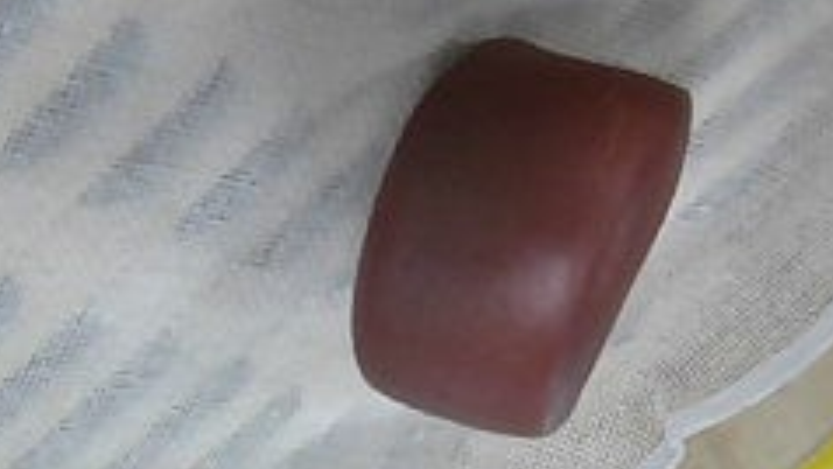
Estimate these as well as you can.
I need the width of the bun at (519, 232). Give it in cm. Answer in a sentence.
The real-world width of the bun at (519, 232) is close to 4.2 centimetres.

What length does the bun at (519, 232) have in cm? Answer in a sentence.
The overall length of the bun at (519, 232) works out to 6.3 centimetres.

